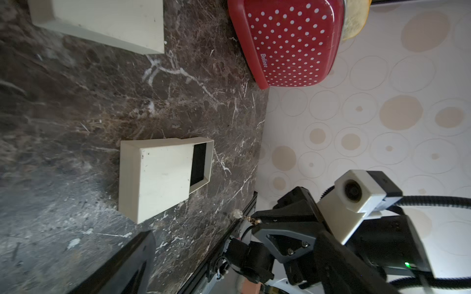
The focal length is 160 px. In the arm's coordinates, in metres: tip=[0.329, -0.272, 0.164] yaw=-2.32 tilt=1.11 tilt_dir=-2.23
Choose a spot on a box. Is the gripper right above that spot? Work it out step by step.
Box: at (158, 175)
Spot straight below the gripper: (90, 175)
Gap right in the image ≈ 0.045 m
Gap up in the image ≈ -0.014 m
Image right, in the arm's axes = (cos(yaw), sin(yaw)) = (cos(-2.32), sin(-2.32)) = (-0.681, -0.732)
Image up, in the arm's axes = (-sin(yaw), cos(yaw)) = (0.732, -0.681)
Move = gap right × image right + gap up × image up = 0.045 × (-0.681, -0.732) + (-0.014) × (0.732, -0.681) = (-0.041, -0.023) m
Target = tip + move = (0.329, -0.272) + (-0.041, -0.023) = (0.288, -0.295) m
Distance to move = √((-0.041)² + (-0.023)²) = 0.047 m
Lined up (within 0.02 m)? 0.047 ≥ 0.02, so no
